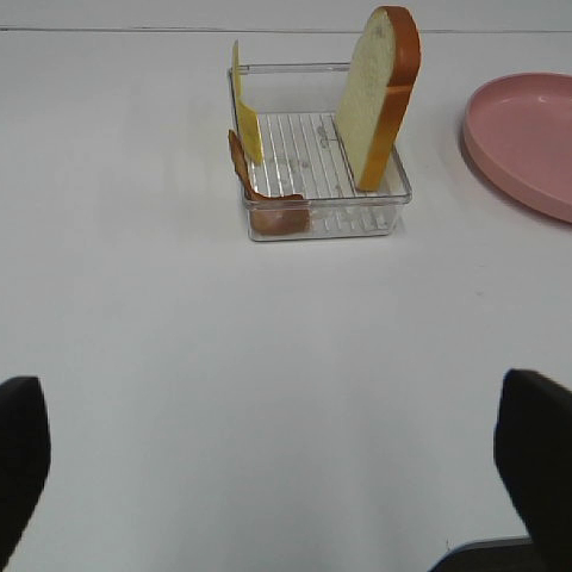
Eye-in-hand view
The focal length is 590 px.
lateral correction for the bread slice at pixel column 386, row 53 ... Right
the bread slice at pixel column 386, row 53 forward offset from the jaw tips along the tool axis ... 382 millimetres
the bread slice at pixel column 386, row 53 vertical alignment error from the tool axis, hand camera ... 60 millimetres up
